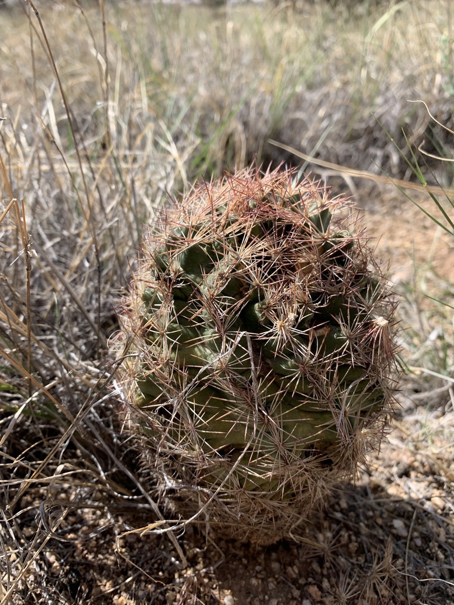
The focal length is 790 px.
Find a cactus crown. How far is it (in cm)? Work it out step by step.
Location: (259, 348)
Opposite edges: (259, 538), (262, 175)
Apparent span = sqrt((262 - 259)^2 + (538 - 175)^2) = 363 px
Physical span: about 13.5 cm
Depth = focal length * physical span / apparent span = 790 * 13.5 / 363 = 29.4 cm
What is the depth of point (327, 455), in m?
0.302
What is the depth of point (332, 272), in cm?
29.1
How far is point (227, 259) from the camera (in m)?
0.290
